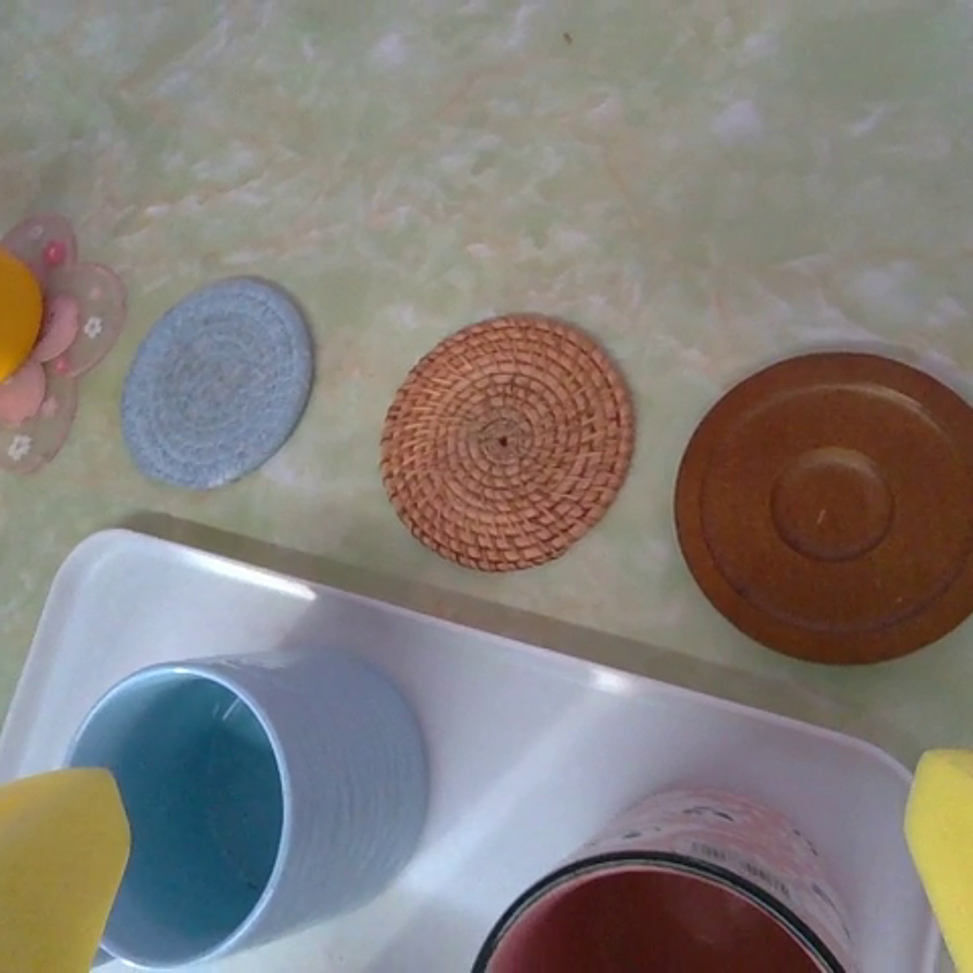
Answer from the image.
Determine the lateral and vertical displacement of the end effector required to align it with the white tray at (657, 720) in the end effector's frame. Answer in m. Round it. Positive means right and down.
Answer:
[+0.05, +0.12]
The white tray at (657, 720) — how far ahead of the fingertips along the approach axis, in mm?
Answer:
151
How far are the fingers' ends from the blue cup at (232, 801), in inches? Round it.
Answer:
11
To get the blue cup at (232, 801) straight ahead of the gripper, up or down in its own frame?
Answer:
down
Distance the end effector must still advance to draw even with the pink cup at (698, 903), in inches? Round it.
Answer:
4
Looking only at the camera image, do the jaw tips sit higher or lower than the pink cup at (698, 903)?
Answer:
higher
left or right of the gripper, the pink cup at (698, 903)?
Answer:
right
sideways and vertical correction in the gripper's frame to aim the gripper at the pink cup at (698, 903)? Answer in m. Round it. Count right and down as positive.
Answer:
[+0.06, +0.16]
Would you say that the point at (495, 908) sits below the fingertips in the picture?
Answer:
yes
